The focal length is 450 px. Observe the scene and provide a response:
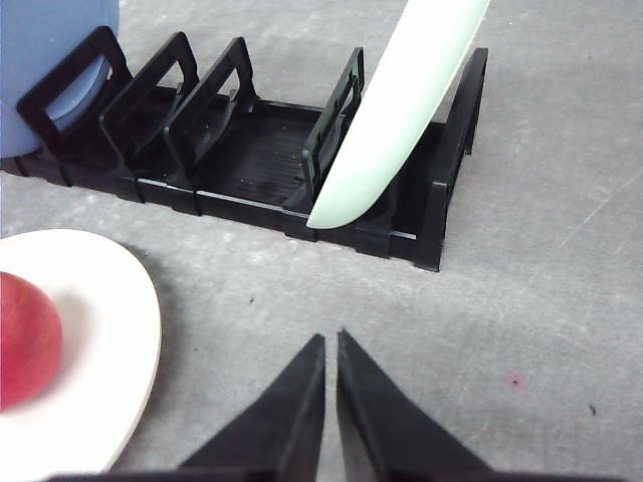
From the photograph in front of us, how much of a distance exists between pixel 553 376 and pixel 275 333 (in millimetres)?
153

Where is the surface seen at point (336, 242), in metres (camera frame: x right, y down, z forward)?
(0.004, 0.002, 0.302)

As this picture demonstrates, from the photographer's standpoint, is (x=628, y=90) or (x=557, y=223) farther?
(x=628, y=90)

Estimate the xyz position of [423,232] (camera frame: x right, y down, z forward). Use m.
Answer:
(0.053, -0.004, 0.258)

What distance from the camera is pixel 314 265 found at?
0.296 m

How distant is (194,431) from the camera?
24.5cm

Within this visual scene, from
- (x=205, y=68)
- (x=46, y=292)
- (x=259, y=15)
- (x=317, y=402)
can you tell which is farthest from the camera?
(x=259, y=15)

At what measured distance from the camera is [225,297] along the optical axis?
0.291 m

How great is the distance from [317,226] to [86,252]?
0.582 feet

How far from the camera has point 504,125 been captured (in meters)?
0.348

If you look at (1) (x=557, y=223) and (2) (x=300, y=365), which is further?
(1) (x=557, y=223)

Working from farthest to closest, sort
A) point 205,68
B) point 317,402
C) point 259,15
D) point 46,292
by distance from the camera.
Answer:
1. point 259,15
2. point 205,68
3. point 46,292
4. point 317,402

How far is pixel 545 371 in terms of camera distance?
24.0 cm

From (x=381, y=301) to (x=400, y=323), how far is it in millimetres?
18

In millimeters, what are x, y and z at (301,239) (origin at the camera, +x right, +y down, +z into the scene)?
(-19, 0, 309)

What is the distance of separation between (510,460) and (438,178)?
0.140 m

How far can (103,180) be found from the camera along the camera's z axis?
0.347 metres

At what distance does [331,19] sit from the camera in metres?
0.468

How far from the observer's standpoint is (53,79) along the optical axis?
0.333 meters

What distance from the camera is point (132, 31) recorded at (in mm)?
506

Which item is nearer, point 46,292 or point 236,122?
point 46,292

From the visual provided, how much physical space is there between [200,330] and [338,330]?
0.085m

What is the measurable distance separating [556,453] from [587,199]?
164mm
